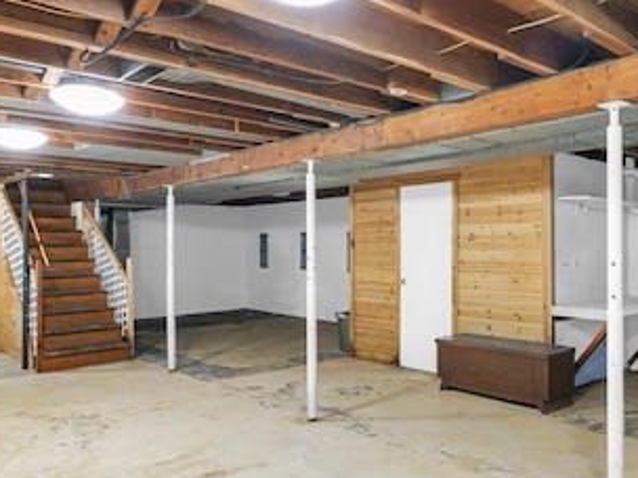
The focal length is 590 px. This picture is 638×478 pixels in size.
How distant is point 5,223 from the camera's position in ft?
27.2

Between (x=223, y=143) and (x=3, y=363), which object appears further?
(x=3, y=363)

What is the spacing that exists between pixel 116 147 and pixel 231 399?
8.03ft

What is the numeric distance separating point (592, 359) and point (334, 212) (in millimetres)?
5600

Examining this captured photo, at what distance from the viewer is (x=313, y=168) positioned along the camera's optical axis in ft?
16.4

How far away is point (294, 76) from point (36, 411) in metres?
3.64

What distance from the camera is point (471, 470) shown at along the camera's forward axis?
3.39 m

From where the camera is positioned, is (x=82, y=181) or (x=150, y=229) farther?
(x=150, y=229)

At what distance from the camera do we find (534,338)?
5185 millimetres

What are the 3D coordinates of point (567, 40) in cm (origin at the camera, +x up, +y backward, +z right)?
(104, -293, 131)

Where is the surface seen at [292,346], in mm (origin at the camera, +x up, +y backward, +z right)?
(-1424, -7850, -289)

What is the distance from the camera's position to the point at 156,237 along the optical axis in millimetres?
11317

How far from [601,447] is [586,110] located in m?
2.27

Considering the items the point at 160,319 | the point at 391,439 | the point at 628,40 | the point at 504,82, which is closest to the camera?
the point at 628,40

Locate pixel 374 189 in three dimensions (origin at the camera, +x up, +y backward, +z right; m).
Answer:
(0.58, -6.87, 0.69)

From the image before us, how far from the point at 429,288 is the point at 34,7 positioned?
14.8ft

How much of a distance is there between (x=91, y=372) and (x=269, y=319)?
4.20 meters

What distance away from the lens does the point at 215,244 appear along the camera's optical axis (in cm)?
1190

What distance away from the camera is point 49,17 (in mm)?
2706

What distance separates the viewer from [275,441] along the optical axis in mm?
4114

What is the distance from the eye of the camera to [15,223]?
796cm

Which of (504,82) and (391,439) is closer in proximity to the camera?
(504,82)

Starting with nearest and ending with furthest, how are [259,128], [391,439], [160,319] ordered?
1. [391,439]
2. [259,128]
3. [160,319]
